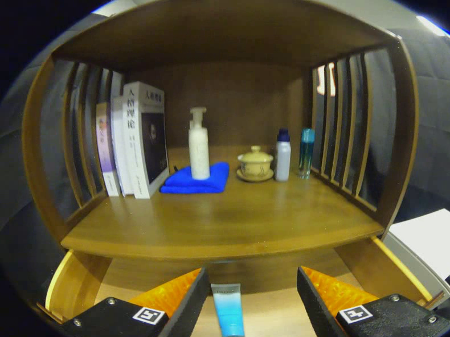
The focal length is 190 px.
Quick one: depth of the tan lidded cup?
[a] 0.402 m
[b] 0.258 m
a
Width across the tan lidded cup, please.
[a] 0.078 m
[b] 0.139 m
a
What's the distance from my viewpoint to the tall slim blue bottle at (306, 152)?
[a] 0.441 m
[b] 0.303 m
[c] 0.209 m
a
